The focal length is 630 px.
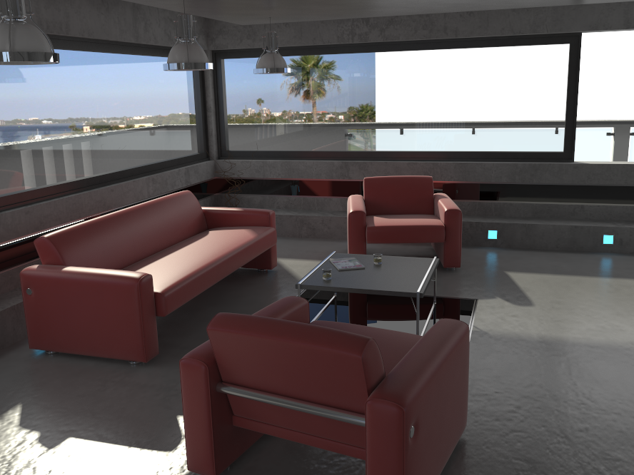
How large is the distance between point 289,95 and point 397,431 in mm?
6571

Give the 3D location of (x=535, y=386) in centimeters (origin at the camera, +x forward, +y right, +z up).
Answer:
(408, 140, -96)

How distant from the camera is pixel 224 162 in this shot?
29.0 feet

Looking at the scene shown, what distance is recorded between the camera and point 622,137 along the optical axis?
9.37 meters

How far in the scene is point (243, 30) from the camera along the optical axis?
831cm

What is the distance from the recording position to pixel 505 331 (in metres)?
5.00

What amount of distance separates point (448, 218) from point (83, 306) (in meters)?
3.68

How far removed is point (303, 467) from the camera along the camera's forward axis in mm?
3283

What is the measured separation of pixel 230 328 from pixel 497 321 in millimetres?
3003

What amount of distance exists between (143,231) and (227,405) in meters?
2.94

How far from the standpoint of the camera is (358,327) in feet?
12.3

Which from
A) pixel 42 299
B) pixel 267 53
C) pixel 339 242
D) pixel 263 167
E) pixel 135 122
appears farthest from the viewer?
pixel 263 167

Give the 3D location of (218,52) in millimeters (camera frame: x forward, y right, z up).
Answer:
(8613, -1351, 2531)

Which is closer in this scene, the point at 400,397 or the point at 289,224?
the point at 400,397

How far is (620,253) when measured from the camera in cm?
716

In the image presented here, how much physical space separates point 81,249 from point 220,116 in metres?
4.30

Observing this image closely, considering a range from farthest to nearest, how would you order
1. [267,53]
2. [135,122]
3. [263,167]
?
[263,167] > [135,122] > [267,53]

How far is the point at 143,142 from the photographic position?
24.4ft

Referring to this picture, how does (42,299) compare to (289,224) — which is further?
(289,224)

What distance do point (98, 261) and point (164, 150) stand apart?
10.1ft

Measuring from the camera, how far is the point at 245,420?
125 inches

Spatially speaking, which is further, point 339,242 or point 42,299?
point 339,242

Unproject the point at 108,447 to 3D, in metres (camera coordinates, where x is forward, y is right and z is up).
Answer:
(3.51, -1.15, -1.16)
